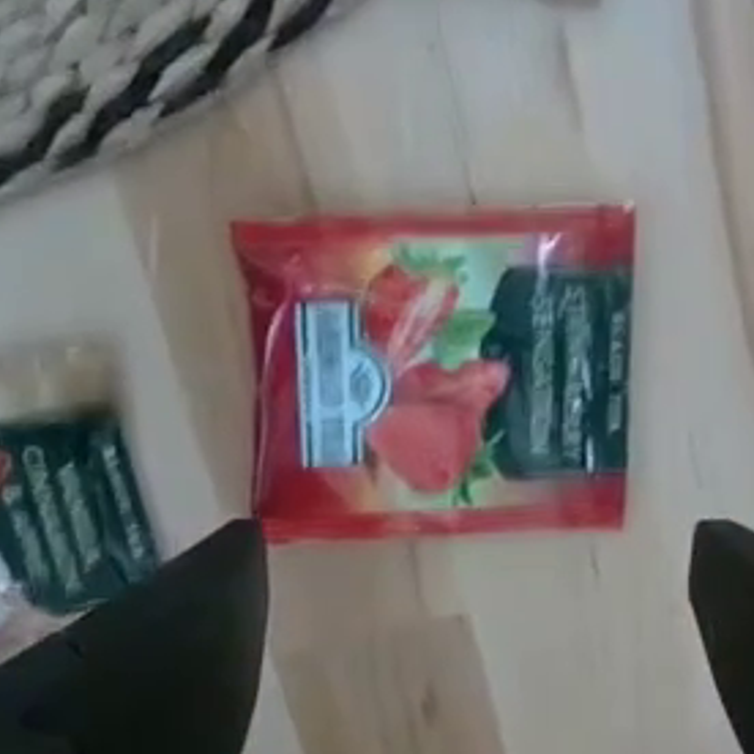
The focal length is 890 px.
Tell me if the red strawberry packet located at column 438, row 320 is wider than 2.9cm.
yep
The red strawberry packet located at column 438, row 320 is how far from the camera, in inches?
6.3in
